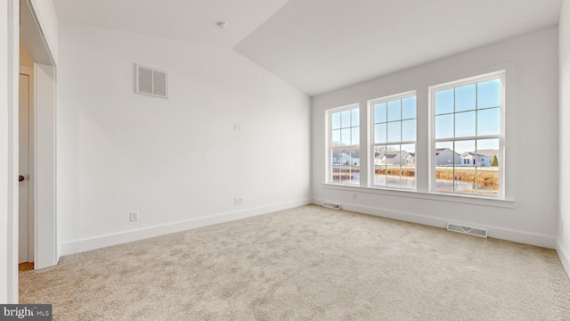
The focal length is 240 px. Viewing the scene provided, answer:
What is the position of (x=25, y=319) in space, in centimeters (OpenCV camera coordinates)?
(-151, 93, 142)

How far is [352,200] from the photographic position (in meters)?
5.07

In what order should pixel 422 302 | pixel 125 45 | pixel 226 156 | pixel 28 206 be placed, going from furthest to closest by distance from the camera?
pixel 226 156 → pixel 125 45 → pixel 28 206 → pixel 422 302

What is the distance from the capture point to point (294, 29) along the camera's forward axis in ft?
11.8

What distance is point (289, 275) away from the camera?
2295mm

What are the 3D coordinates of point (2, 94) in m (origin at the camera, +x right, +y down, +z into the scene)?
(-1.28, -0.30, 1.11)

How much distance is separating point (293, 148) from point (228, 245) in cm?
290

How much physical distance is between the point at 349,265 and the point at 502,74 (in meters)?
3.32

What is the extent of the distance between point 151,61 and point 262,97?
2008mm

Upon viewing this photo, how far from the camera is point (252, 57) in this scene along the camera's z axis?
14.9 ft

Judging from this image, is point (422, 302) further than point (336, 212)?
No

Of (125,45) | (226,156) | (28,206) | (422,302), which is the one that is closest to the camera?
(422,302)

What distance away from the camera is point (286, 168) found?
17.4ft

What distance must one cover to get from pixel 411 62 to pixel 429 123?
1.03m

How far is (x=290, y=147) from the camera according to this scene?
5430 millimetres

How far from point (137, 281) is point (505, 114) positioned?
4.71 metres

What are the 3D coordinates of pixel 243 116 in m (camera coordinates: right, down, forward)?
(-0.77, -0.82, 4.54)

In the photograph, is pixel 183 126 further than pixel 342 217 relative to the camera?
No

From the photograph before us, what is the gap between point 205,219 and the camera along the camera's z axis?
13.1 feet

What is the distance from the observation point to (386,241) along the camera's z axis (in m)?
3.22

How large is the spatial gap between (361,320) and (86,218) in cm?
326

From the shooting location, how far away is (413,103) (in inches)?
168

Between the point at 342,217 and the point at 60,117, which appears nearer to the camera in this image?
the point at 60,117
